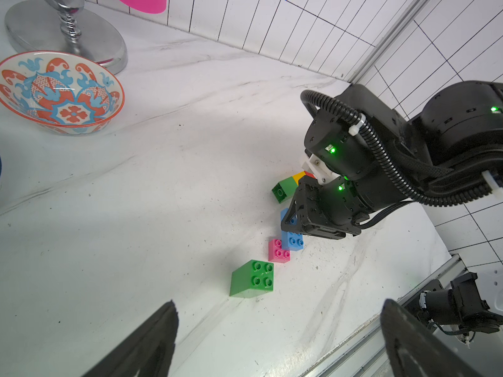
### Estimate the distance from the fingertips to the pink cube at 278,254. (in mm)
255

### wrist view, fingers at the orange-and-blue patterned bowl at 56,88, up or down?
up

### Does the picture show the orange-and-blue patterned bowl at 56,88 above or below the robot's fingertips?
above

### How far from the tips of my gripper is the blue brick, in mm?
256

